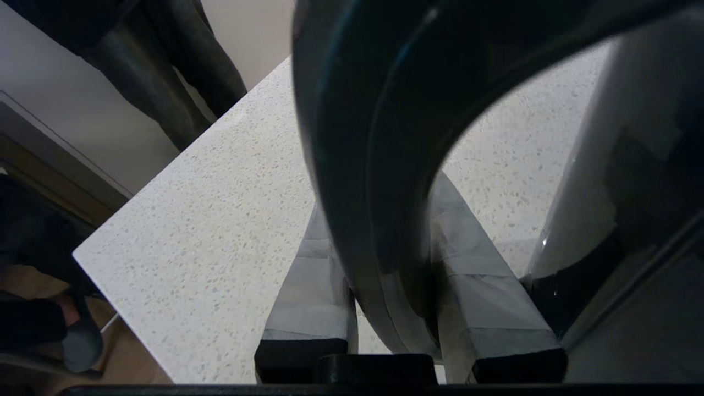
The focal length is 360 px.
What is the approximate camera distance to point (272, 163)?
0.355 m

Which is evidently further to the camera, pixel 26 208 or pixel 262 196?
pixel 26 208

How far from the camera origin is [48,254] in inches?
35.20

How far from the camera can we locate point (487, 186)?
0.886 feet

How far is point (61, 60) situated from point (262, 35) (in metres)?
0.767

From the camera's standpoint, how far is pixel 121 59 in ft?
2.870

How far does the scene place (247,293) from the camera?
276 millimetres

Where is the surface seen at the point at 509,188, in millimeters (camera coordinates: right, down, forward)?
(117, -9, 264)

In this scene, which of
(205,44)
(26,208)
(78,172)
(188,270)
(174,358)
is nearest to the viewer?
(174,358)

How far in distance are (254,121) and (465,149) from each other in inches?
9.24

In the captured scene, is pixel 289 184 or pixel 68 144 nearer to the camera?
pixel 289 184

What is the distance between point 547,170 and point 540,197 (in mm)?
26

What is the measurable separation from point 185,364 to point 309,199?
15.6cm

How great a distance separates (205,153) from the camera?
39.7 centimetres

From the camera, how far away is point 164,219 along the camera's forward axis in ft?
1.164

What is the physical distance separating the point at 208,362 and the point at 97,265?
179 mm

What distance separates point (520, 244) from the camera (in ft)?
0.776

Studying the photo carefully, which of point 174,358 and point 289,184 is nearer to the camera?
point 174,358

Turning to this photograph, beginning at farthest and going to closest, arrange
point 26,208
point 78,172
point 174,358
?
point 78,172 → point 26,208 → point 174,358

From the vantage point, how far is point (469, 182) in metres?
0.276

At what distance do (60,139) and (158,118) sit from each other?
41.4 cm

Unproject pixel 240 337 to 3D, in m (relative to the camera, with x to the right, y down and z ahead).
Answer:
(-0.079, 0.098, 0.256)

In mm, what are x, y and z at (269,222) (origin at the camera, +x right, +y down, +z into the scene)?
(-70, 19, 311)
